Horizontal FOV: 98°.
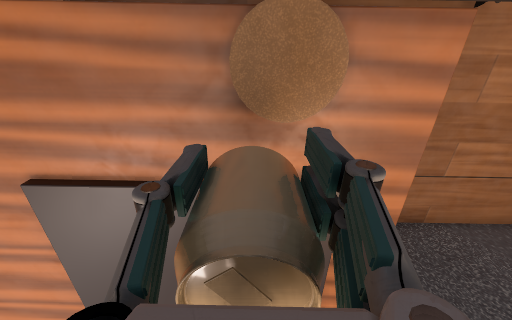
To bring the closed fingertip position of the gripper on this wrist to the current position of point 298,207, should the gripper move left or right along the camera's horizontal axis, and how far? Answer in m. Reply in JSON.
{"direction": "right", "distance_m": 0.019}

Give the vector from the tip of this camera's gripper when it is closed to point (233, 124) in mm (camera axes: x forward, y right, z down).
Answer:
(111, -24, -45)

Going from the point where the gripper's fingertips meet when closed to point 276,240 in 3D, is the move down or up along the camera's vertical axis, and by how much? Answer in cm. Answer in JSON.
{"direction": "down", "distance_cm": 2.2}

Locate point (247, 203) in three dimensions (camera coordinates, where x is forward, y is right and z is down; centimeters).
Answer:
(8.7, -0.3, 1.7)

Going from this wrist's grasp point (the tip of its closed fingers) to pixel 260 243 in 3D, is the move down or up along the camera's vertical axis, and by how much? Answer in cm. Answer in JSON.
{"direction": "down", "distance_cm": 2.2}

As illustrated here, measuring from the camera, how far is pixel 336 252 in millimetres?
95

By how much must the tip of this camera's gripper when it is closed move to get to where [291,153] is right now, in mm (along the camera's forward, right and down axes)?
(126, 41, -14)

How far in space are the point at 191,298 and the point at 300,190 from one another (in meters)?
0.069

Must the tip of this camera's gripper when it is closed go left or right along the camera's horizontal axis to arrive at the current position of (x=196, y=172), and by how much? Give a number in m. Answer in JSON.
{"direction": "left", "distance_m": 0.032}

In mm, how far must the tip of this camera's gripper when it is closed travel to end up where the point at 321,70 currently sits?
133

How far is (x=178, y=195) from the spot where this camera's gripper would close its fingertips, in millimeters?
46

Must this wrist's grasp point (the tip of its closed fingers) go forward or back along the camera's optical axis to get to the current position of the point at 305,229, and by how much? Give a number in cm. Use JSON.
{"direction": "back", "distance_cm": 4.3}

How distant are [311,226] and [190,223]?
5.0cm

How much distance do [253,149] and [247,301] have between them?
0.077 m

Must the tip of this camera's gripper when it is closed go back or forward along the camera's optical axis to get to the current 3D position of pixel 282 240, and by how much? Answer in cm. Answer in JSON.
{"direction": "back", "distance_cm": 5.1}

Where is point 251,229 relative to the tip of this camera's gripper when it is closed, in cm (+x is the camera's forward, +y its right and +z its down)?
(-5.1, -0.1, 1.8)

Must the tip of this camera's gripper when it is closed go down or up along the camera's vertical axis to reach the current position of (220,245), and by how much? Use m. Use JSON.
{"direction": "down", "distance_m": 0.023}

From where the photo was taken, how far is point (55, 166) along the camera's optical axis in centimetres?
26.5

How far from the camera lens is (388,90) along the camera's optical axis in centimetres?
22.5

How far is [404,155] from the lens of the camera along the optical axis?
25.7 cm
